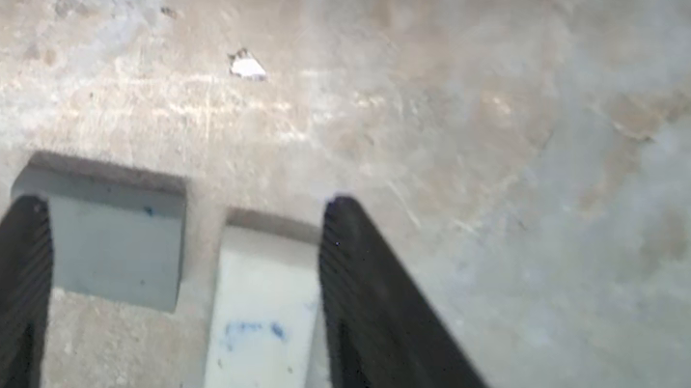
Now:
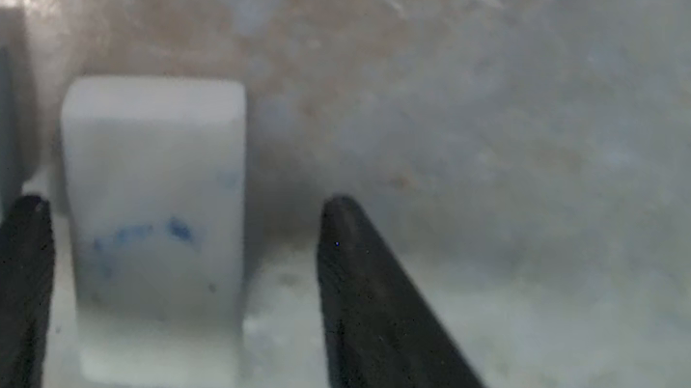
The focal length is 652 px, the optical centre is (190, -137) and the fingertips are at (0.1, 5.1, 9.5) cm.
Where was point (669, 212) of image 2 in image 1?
[571, 382]
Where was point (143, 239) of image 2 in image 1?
[255, 332]
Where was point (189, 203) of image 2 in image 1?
[284, 315]
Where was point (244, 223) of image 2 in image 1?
[312, 334]
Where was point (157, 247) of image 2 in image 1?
[262, 338]
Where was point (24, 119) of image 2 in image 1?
[190, 244]
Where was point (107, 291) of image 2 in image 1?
[227, 360]
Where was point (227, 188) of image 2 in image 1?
[307, 310]
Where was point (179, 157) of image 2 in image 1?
[282, 286]
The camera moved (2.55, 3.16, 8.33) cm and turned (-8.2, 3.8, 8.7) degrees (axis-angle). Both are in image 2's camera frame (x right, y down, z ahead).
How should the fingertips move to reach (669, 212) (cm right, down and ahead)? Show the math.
Match in image 1: (571, 382)
Lens distortion: small
Corrected for the turn = (571, 382) rotated by (8.2, -3.8, -8.7) degrees = (543, 179)
Shift in x = 543 - 669 = -126 px
Pixels from centre = 543 - 190 = 353 px
Depth = (focal length · move right - pixels from centre · move ahead) / shift = (652 · 2.55 - 353 · 8.33) / (-126) = (1662.6 - 2940.49) / (-126) = -1277.89 / (-126) = 10.1 cm
Right of the camera ≈ 7.4 cm
Down from the camera ≈ 5.0 cm
Offset = (right, down, depth) - fingertips = (7.4, 5.0, 10.1) - (0.1, 5.1, 9.5) = (7.3, -0.1, 0.6) cm
Between the fingers? no
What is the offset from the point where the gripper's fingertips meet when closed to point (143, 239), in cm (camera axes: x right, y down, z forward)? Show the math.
Match in image 1: (255, 332)
Lens distortion: small
Corrected for the turn = (255, 332) rotated by (8.2, -3.8, -8.7) degrees = (265, 190)
Shift in x = 265 - 143 = 122 px
Pixels from centre = 265 - 190 = 75 px
Depth = (focal length · move right - pixels from centre · move ahead) / shift = (652 · 2.55 - 75 · 8.33) / 122 = (1662.6 - 624.75) / 122 = 1037.85 / 122 = 8.5 cm
Right of the camera ≈ -0.6 cm
Down from the camera ≈ 4.6 cm
Offset = (right, down, depth) - fingertips = (-0.6, 4.6, 8.5) - (0.1, 5.1, 9.5) = (-0.7, -0.5, -1.0) cm
Between the fingers? yes
